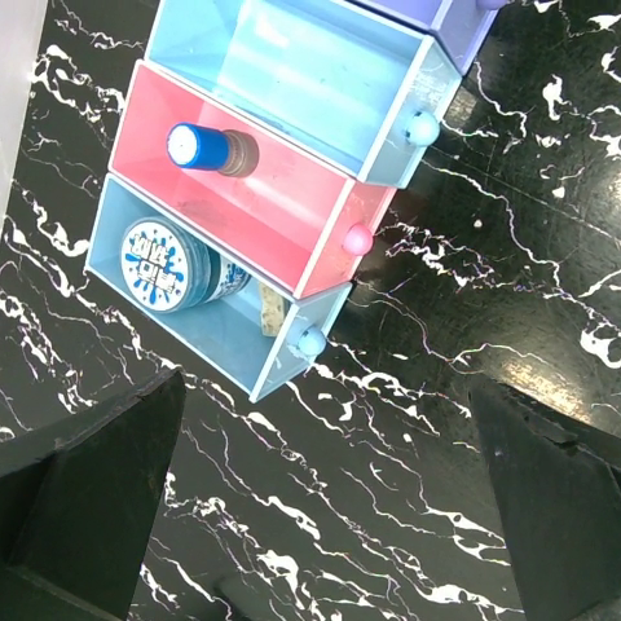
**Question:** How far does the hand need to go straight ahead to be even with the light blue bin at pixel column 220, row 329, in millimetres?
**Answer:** 146 millimetres.

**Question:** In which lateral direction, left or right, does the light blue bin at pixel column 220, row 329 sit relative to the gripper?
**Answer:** Left.

